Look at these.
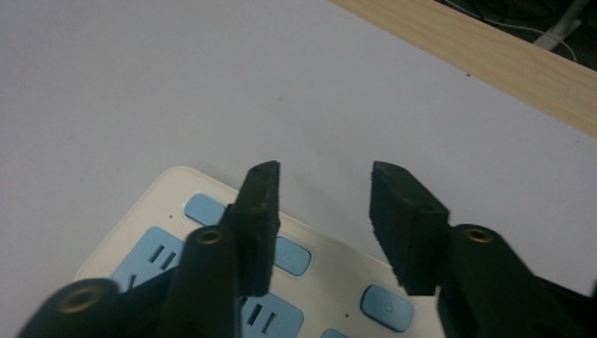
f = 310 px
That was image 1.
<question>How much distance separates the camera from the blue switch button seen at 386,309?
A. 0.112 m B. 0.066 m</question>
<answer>A.</answer>
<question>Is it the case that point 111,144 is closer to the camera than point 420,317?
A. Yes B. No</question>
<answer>B.</answer>
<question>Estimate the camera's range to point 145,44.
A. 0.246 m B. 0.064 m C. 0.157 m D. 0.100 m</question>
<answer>A.</answer>
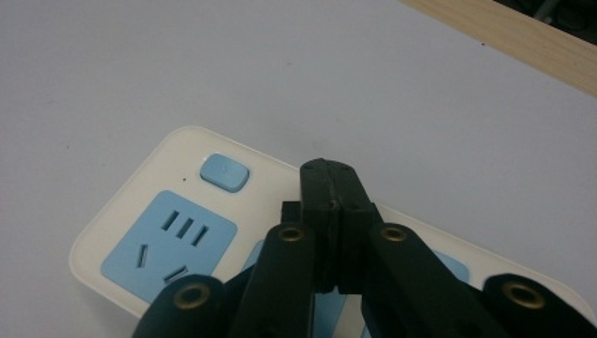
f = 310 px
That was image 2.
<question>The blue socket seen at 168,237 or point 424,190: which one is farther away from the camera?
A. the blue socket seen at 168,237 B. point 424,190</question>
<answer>B.</answer>
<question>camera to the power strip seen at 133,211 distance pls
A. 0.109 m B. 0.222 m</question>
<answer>A.</answer>
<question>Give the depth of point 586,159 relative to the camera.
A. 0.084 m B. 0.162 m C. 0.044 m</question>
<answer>B.</answer>
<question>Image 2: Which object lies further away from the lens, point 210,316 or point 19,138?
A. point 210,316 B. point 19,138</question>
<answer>B.</answer>
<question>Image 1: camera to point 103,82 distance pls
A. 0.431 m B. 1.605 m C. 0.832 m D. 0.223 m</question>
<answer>D.</answer>
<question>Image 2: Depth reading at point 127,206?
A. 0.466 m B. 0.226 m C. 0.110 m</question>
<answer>C.</answer>
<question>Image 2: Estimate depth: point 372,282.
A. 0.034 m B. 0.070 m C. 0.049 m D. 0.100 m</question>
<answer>B.</answer>
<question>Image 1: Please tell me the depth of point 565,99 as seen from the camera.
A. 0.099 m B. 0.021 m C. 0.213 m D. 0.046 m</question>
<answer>C.</answer>
